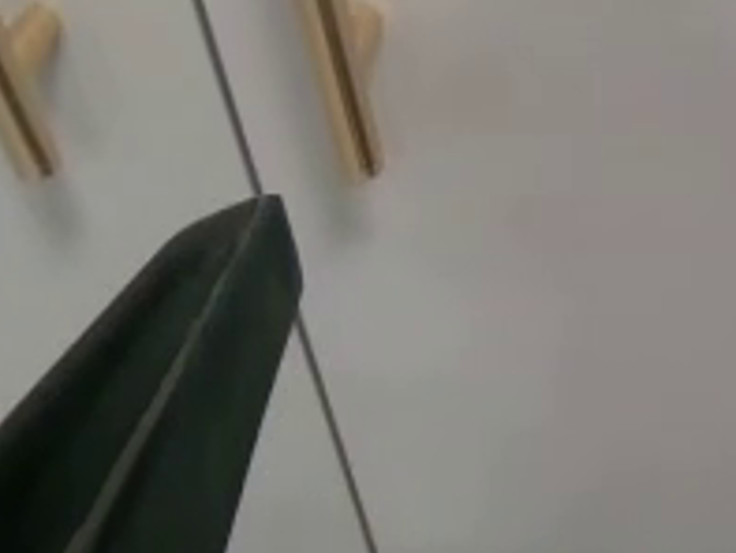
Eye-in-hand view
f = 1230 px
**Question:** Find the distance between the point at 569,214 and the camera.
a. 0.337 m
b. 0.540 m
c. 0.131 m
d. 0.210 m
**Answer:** a

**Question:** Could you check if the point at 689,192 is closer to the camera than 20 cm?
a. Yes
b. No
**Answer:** b

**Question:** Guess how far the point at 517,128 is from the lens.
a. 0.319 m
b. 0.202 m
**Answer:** a

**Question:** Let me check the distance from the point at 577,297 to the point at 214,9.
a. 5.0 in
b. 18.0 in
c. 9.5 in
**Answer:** a

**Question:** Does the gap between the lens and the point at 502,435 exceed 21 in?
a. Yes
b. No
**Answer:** b

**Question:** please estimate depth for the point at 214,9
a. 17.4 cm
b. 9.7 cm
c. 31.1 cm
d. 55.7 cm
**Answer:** c

